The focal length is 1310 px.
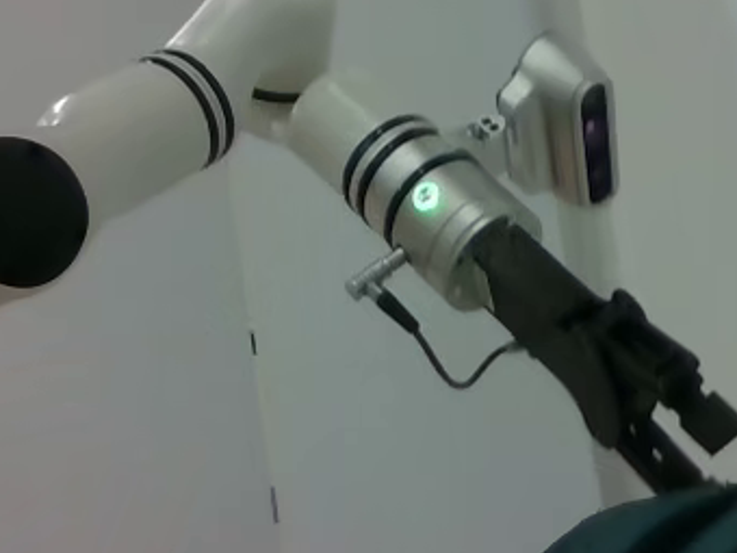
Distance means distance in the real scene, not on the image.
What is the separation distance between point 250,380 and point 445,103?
387 mm

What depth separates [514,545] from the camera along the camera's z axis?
1.43m

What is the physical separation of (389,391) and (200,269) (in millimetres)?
258

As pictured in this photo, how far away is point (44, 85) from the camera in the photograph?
154.4cm

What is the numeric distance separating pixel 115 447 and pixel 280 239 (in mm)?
295

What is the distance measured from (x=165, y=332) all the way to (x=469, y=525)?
1.334 feet

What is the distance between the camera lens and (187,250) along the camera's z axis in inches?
60.06

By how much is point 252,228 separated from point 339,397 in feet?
0.71

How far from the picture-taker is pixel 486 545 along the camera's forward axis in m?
1.43

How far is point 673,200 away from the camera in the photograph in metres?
1.17

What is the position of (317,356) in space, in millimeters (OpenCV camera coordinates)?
(-57, 91, 1491)

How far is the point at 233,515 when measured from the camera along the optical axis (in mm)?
1490

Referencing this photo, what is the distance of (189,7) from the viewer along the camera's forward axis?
61.85 inches

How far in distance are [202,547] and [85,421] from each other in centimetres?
19.1

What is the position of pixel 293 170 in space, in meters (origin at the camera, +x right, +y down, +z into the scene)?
(-0.085, -0.121, 1.518)

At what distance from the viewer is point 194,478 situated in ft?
4.91

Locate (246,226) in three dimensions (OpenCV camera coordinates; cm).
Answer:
(-13.9, -5.7, 151.9)

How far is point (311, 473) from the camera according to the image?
1477mm
